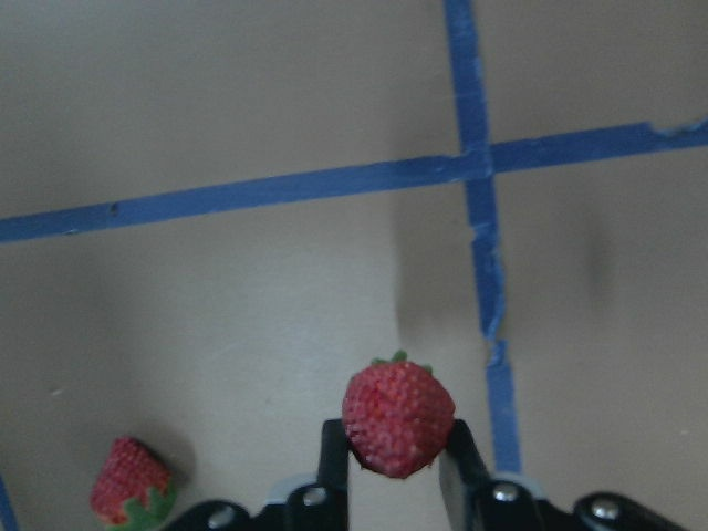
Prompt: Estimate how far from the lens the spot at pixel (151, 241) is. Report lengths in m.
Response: 0.199

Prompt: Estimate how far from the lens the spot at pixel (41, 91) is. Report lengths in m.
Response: 0.193

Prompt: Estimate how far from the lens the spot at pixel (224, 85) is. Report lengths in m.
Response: 0.180

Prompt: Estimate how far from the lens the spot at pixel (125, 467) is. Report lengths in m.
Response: 0.207

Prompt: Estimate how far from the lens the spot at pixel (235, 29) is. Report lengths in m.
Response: 0.175

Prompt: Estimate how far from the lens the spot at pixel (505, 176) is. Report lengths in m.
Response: 0.171

